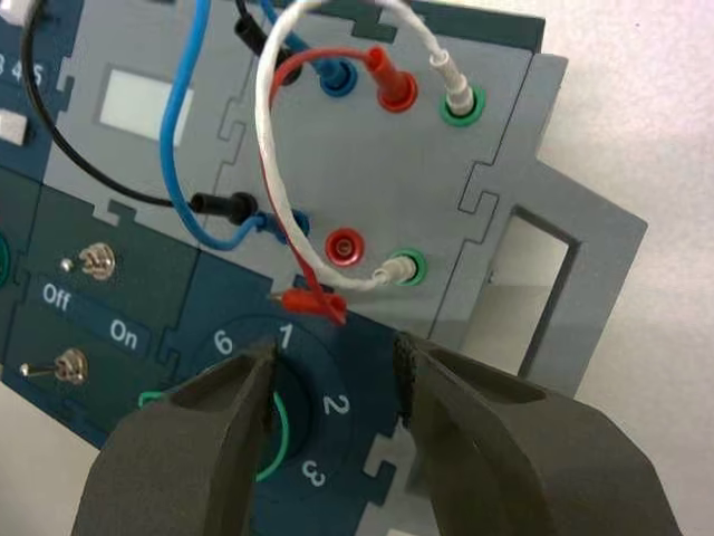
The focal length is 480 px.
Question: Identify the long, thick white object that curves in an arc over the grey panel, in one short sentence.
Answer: It is a white cable with a plug at each end.

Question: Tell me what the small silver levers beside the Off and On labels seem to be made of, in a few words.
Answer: Shiny metal

Question: Which is the more faraway one, the red socket at (398, 93) or point (618, 499)?
Answer: the red socket at (398, 93)

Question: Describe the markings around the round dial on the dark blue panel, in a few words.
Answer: White printed numbers

Question: Compare the depth of point (471, 275) and point (95, 362). Which is farther?
Answer: point (95, 362)

